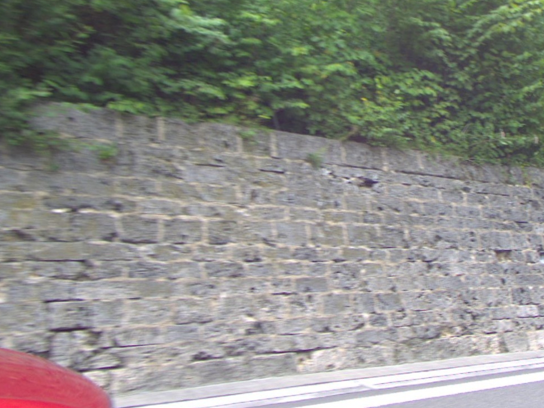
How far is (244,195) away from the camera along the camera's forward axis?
6.52m

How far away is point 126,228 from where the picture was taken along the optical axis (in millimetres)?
5838

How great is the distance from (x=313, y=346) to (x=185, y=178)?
7.75ft

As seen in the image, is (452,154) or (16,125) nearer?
(16,125)

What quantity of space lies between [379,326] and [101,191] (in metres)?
3.63

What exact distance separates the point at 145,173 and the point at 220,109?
4.16 ft

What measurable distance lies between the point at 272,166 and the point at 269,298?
1583 millimetres

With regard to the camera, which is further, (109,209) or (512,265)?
(512,265)

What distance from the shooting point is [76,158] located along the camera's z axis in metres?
5.78

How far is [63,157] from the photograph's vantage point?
5743 mm

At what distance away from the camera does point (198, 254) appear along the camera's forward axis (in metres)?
6.06

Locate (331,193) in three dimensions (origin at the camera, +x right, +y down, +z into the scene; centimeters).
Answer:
(77, -13, 703)

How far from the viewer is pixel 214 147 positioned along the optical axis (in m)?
6.51

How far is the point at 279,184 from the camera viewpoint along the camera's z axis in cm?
677

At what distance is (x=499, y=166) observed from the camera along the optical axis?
348 inches

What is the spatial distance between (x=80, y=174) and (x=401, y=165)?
4.28 meters

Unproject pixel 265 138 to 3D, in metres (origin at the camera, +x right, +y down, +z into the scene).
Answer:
(-0.06, -0.77, 6.90)

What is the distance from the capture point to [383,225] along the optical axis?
7334 mm

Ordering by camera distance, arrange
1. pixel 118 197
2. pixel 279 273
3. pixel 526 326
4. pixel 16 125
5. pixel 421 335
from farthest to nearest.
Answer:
pixel 526 326, pixel 421 335, pixel 279 273, pixel 118 197, pixel 16 125

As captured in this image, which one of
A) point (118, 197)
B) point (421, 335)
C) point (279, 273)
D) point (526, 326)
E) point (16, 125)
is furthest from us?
point (526, 326)

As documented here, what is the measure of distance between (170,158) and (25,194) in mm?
1489

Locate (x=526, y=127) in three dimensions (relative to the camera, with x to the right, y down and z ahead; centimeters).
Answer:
(441, -129, 935)

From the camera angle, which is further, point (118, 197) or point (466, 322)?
point (466, 322)
